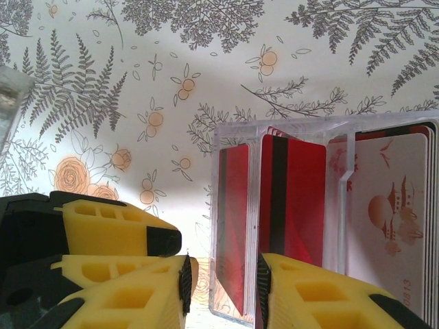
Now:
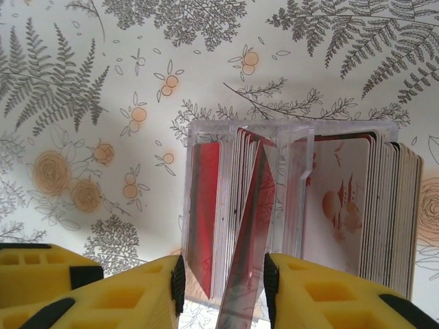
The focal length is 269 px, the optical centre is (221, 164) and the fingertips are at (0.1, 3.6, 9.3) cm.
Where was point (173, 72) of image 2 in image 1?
[189, 76]
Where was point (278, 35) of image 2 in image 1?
[298, 33]
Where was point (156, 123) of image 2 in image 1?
[173, 127]
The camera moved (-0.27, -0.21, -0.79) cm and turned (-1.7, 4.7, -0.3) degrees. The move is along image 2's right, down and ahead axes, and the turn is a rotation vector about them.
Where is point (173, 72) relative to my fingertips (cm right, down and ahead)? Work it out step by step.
In image 1: (189, 76)
Lens distortion: small
Corrected for the turn = (189, 76) rotated by (1.7, -4.7, 0.3) degrees = (166, 66)
Disparity in x = 166 - 173 = -7 px, too small to triangulate
Depth by eye: about 20.4 cm
Right of the camera = (x - centre x) * depth / focal length = (173 - 221) * 20.4 / 269 = -3.6 cm
Down from the camera = (y - centre y) * depth / focal length = (72 - 164) * 20.4 / 269 = -7.0 cm
Offset = (right, down, depth) - fingertips = (-3.6, -7.0, 20.4) - (0.1, 3.6, 9.3) = (-3.7, -10.6, 11.1) cm
Is that point where the fingertips would close? no
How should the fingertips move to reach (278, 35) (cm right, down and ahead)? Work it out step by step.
In image 1: (298, 33)
Lens distortion: small
Corrected for the turn = (298, 33) rotated by (1.7, -4.7, 0.3) degrees = (276, 26)
Disparity in y = 26 - 35 = -9 px, too small to triangulate
Depth by eye: about 18.4 cm
Right of the camera = (x - centre x) * depth / focal length = (278 - 221) * 18.4 / 269 = 3.9 cm
Down from the camera = (y - centre y) * depth / focal length = (35 - 164) * 18.4 / 269 = -8.8 cm
Offset = (right, down, depth) - fingertips = (3.9, -8.8, 18.4) - (0.1, 3.6, 9.3) = (3.8, -12.4, 9.1) cm
Is that point where the fingertips would close? no
